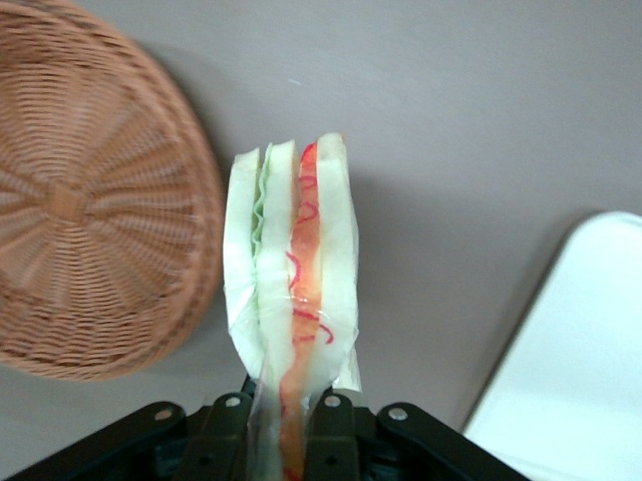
Quick one: depth of the sandwich near 291,291 in millimetres? Its depth is about 133 mm.
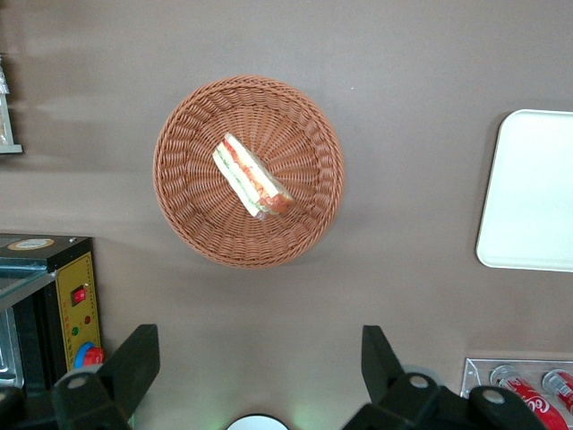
Quick one: depth of the cream tray near 533,192 in millimetres? Its depth is about 580 mm.
